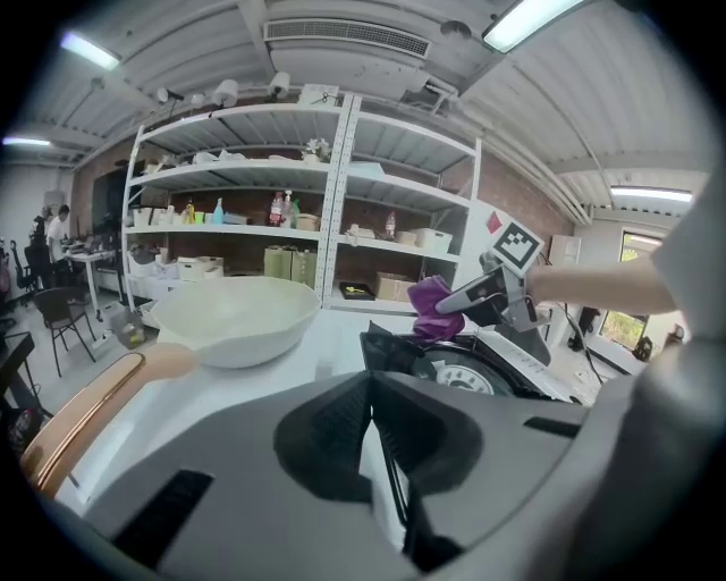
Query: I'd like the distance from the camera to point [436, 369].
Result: 18.5 centimeters
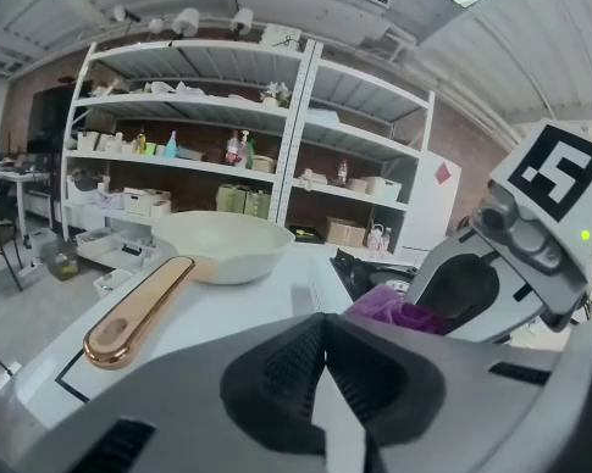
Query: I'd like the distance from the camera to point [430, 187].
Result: 126.6 centimeters
